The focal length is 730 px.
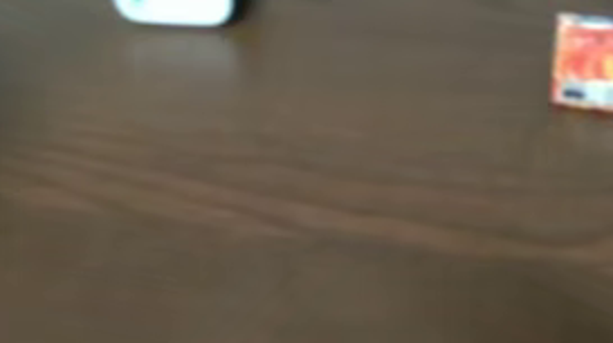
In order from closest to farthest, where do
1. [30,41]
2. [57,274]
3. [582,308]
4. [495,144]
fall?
[582,308], [57,274], [495,144], [30,41]

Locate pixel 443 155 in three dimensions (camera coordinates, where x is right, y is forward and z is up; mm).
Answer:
(77, 411, 9)

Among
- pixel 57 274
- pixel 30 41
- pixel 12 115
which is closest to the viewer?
pixel 57 274

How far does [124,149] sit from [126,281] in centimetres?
9.9

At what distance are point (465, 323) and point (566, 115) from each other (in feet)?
0.553

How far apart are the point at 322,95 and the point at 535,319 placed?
0.639ft

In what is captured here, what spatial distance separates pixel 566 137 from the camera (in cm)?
41.7

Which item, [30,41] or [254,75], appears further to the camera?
[30,41]

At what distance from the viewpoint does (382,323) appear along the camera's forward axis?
1.086ft

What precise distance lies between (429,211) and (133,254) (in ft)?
0.496

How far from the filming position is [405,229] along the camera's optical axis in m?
0.372

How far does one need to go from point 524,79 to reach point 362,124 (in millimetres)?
113

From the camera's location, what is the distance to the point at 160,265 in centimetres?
36.4

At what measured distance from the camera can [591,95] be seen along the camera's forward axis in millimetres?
426

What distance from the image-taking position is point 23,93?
1.558 ft

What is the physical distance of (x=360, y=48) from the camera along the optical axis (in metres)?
0.494

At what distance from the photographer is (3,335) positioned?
0.339 meters

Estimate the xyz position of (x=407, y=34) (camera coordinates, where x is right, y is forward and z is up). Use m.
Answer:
(0.071, 0.506, 0.097)

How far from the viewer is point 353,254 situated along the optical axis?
1.185 feet

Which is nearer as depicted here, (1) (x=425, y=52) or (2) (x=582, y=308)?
(2) (x=582, y=308)

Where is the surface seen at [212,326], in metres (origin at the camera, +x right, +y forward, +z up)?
(-0.042, 0.336, -0.069)

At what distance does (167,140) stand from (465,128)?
0.578ft
